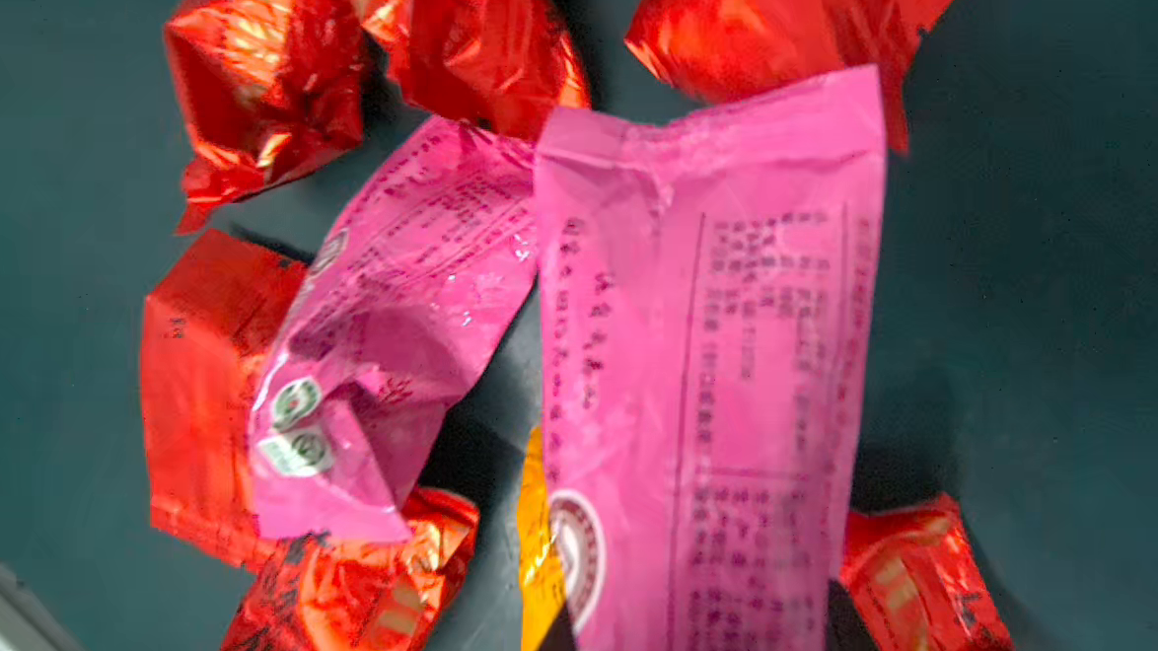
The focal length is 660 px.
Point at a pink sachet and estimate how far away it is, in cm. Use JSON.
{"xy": [711, 220], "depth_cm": 7.2}
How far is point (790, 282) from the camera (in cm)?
7.0
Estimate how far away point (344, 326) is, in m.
0.173
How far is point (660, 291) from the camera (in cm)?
7.2
